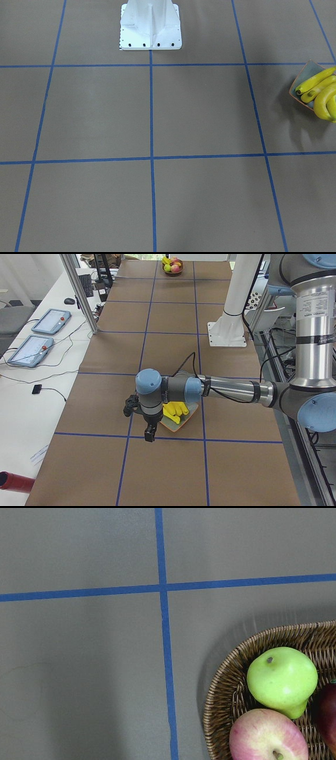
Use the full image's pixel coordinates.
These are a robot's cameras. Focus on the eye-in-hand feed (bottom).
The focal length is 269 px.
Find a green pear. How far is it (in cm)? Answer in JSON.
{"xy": [282, 681], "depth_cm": 29.6}
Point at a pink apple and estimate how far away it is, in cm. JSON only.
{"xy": [268, 738], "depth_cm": 28.1}
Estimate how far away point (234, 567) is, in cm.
36.9
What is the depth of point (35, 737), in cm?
35.0
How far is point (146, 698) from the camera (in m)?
0.357
